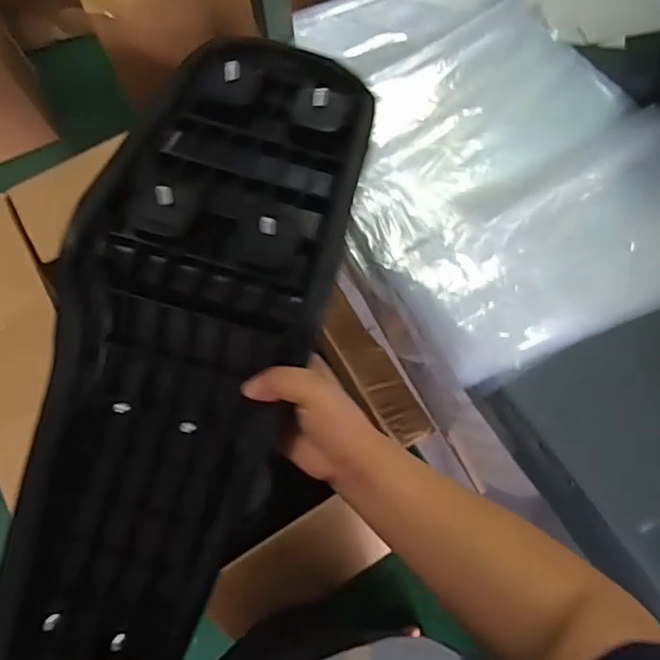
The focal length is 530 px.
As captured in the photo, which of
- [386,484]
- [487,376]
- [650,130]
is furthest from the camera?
[650,130]

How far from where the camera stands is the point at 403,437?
34.46 inches

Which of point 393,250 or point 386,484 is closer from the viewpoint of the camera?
point 386,484

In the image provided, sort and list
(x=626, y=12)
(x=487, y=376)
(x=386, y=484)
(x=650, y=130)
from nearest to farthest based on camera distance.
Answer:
(x=386, y=484) < (x=487, y=376) < (x=650, y=130) < (x=626, y=12)

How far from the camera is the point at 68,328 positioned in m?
0.400

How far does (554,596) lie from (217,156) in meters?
0.395

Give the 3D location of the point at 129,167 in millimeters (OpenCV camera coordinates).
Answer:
(-155, -126, 408)

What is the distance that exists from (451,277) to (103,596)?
0.463 m

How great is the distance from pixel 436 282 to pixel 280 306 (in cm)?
28.4

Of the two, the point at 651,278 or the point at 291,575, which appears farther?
the point at 291,575

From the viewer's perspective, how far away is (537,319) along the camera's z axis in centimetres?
61.7

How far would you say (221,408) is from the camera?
16.71 inches

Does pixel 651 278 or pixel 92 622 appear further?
pixel 651 278

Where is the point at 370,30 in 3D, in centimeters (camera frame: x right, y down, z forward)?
(5.9, -43.0, 74.0)

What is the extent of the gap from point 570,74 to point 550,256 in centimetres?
30.7

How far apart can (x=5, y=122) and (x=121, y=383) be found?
1.398 m

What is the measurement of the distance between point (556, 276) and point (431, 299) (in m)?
0.154

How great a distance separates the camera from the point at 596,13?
30.49 inches

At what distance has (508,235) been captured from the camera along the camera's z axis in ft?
2.117

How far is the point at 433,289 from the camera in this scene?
0.627m

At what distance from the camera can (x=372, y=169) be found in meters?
0.686

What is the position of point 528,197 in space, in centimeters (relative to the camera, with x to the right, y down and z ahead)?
(25.0, -16.7, 66.0)

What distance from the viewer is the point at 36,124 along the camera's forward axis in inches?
59.07
